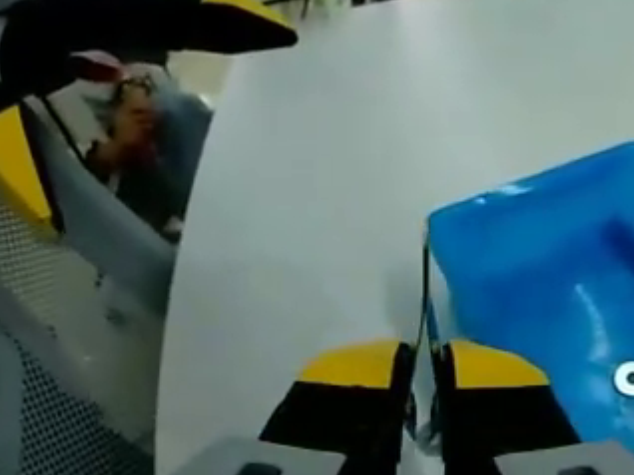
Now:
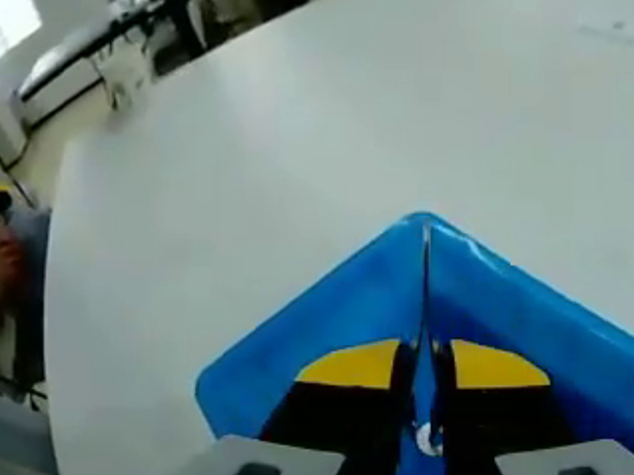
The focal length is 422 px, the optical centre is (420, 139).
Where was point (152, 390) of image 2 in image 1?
[313, 247]
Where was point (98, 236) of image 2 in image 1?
[276, 113]
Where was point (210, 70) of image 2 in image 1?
[407, 12]
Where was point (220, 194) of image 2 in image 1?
[418, 107]
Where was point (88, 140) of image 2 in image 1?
hidden
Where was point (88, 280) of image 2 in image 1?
[258, 144]
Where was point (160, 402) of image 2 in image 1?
[319, 258]
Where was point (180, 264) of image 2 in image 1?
[369, 151]
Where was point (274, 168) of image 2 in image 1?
[475, 100]
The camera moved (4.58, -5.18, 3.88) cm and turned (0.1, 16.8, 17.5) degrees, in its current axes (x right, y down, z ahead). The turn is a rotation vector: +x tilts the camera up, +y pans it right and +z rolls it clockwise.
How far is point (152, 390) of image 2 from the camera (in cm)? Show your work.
Same point in image 1: (313, 247)
Lens distortion: too large to triangulate
Depth ≈ 17.0 cm
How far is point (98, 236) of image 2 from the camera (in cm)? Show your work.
Same point in image 1: (276, 113)
Lens distortion: too large to triangulate
Depth ≈ 28.6 cm
